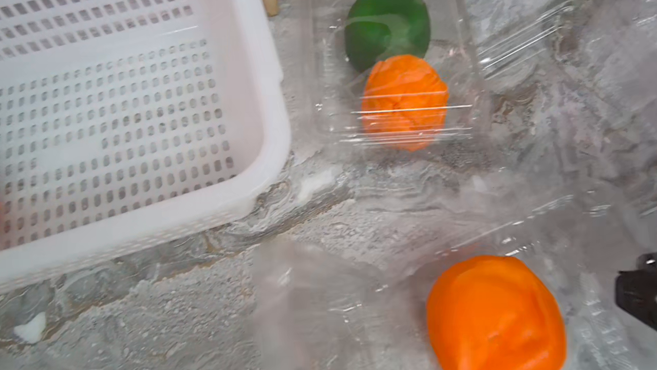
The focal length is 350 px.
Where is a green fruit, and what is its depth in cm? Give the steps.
Pixel: (386, 30)
Edge pixels: (344, 33), (428, 13)
Span in pixels = sqrt((428 - 344)^2 + (33 - 13)^2) = 86 px
Physical span ≈ 6.8 cm
Depth = focal length * physical span / span in pixels = 350 * 6.8 / 86 = 27.7 cm
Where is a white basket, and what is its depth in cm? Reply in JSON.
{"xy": [77, 36], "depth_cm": 31.1}
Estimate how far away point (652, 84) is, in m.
0.321
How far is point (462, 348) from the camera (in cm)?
19.2
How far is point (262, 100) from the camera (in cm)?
18.6
